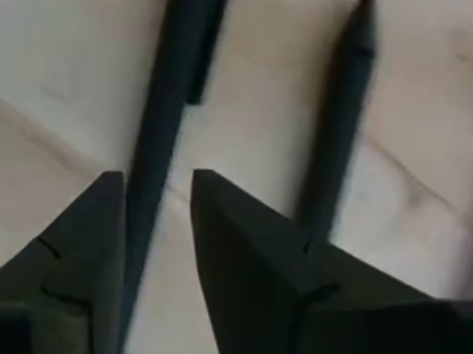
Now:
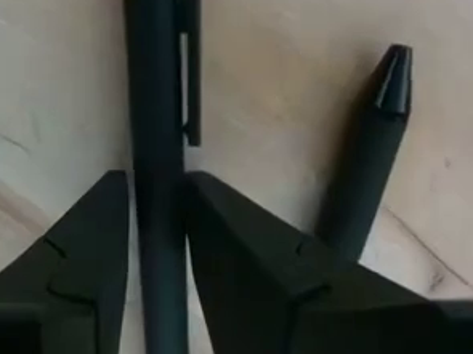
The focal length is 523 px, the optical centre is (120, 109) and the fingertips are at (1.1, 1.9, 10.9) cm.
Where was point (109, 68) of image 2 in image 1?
[133, 29]
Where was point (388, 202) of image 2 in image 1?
[368, 131]
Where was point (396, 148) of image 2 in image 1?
[371, 84]
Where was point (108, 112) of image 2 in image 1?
[132, 67]
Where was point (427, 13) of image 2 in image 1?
out of view
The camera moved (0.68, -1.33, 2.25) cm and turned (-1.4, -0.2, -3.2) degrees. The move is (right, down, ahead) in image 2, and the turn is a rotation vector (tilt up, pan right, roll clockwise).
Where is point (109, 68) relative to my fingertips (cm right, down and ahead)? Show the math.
In image 1: (133, 29)
Lens distortion: small
With the camera's turn undone = (133, 29) rotated by (1.4, 0.2, 3.2) degrees = (140, 17)
Parallax in y = 17 - 68 = -51 px
Pixels from centre = 17 - 109 = -92 px
Depth = (focal length × move down - pixels from centre × move ahead) / parallax = (523 × (-1.33) - (-92) × 2.25) / (-51) = (-695.59 - (-207)) / (-51) = -488.59 / (-51) = 9.6 cm
Right of the camera = (x - centre x) × depth / focal length = (109 - 120) × 9.6 / 523 = -0.2 cm
Down from the camera = (y - centre y) × depth / focal length = (68 - 109) × 9.6 / 523 = -0.8 cm
Offset = (right, down, depth) - fingertips = (-0.2, -0.8, 9.6) - (1.1, 1.9, 10.9) = (-1.3, -2.7, -1.3) cm
Between the fingers? no
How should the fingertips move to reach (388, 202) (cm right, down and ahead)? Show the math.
In image 1: (368, 131)
Lens distortion: small
With the camera's turn undone = (368, 131) rotated by (1.4, 0.2, 3.2) degrees = (369, 132)
Parallax in y = 132 - 202 = -70 px
Pixels from centre = 132 - 109 = 23 px
Depth = (focal length × move down - pixels from centre × move ahead) / parallax = (523 × (-1.33) - 23 × 2.25) / (-70) = (-695.59 - 51.75) / (-70) = -747.34 / (-70) = 10.7 cm
Right of the camera = (x - centre x) × depth / focal length = (388 - 120) × 10.7 / 523 = 5.5 cm
Down from the camera = (y - centre y) × depth / focal length = (202 - 109) × 10.7 / 523 = 1.9 cm
Offset = (right, down, depth) - fingertips = (5.5, 1.9, 10.7) - (1.1, 1.9, 10.9) = (4.4, 0.0, -0.2) cm
Between the fingers? maybe
